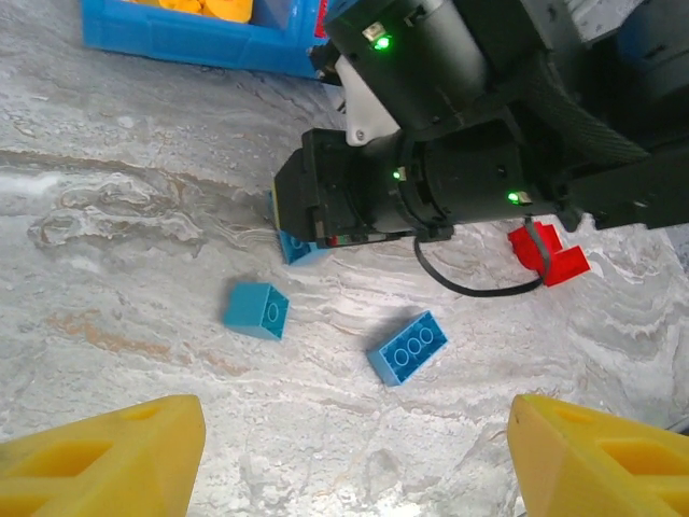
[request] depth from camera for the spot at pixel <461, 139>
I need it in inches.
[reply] Depth: 7.3 inches.
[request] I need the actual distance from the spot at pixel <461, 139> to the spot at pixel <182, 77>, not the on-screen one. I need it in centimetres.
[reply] Somewhere around 27.0 centimetres.
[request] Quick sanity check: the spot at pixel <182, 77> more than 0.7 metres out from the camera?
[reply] no
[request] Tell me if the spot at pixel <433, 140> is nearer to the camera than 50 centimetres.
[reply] yes
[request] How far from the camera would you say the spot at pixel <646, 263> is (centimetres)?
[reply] The depth is 59.8 centimetres.
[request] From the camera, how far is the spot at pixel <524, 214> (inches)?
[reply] About 7.3 inches from the camera.
